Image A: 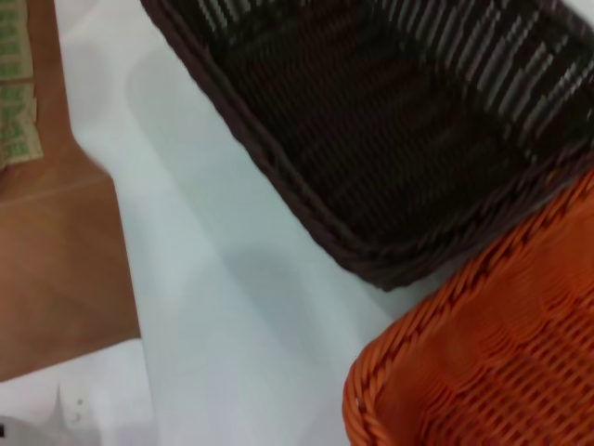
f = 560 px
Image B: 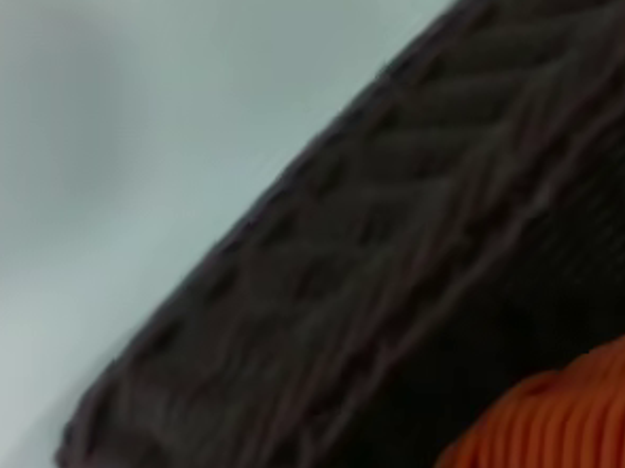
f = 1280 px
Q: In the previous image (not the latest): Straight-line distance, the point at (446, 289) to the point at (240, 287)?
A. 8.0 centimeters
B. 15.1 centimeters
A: B
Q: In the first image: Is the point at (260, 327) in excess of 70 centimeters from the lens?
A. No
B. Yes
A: A
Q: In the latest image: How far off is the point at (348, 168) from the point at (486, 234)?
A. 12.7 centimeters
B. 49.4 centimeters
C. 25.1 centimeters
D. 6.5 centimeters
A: D
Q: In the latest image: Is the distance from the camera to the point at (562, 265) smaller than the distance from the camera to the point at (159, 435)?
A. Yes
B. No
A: B
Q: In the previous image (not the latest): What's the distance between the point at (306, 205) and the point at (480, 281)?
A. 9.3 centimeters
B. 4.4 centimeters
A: A
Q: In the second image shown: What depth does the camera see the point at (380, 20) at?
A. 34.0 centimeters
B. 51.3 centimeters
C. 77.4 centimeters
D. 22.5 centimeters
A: A
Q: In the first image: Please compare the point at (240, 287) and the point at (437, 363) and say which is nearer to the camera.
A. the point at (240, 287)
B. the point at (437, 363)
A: B
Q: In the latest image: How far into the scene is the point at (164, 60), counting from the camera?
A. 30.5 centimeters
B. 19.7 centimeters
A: A
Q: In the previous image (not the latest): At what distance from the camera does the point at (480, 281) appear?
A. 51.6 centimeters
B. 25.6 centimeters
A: B
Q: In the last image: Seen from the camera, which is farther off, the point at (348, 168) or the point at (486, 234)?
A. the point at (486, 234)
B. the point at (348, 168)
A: B
